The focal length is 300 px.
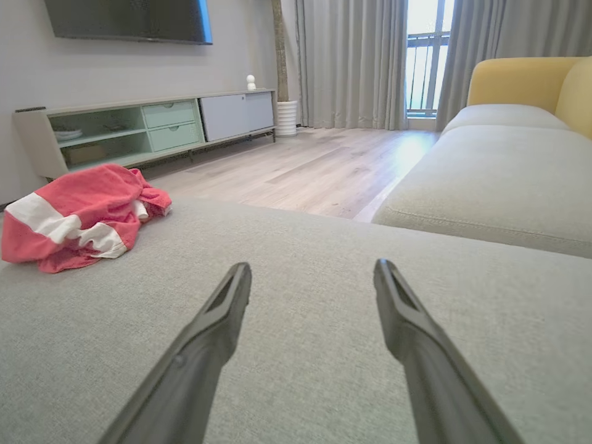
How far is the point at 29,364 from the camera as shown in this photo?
246 mm

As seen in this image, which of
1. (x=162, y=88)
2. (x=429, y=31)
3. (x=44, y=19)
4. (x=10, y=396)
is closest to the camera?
(x=10, y=396)

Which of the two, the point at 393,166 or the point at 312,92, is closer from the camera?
the point at 393,166

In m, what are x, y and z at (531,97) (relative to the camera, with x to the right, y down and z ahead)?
(1.678, -0.888, 2.121)

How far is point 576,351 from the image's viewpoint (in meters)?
0.20

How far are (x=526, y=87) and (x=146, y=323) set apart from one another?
2.78 metres

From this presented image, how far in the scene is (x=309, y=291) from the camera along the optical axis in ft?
0.94

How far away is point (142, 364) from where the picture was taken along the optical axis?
23.0cm

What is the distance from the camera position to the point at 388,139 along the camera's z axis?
9.877 feet

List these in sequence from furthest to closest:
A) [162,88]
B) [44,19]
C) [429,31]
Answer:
[429,31], [162,88], [44,19]

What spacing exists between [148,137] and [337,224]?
2.02 m

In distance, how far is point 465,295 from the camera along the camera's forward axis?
264mm

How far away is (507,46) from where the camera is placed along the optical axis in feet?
9.18

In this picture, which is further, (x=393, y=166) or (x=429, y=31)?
(x=429, y=31)

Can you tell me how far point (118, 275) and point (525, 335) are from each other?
40.2 centimetres

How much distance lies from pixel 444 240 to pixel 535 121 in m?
1.49

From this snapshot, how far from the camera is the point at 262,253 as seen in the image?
36.5 centimetres

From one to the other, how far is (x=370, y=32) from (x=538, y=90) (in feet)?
6.43

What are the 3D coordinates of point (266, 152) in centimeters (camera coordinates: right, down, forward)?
(-26.3, -63.0, 282.4)

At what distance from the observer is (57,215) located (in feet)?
1.27

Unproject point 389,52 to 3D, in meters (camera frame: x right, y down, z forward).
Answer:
(1.015, -1.834, 3.379)

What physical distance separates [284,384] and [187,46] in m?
2.99

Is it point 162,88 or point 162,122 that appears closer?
point 162,122
